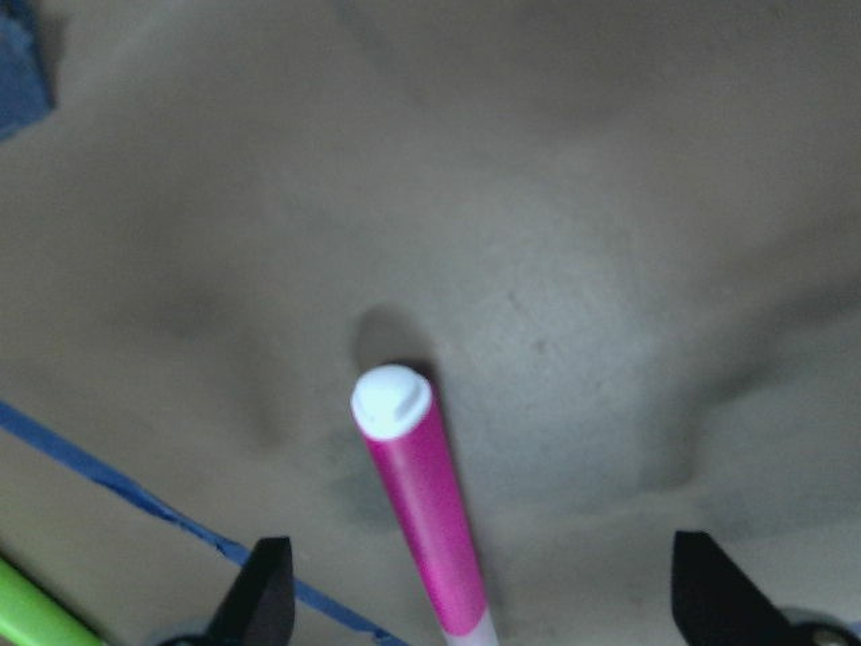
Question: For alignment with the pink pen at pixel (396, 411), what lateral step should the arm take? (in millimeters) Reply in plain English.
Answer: Seen from the wrist camera, the pink pen at pixel (396, 411) is offset from the fingertips by 19mm to the left.

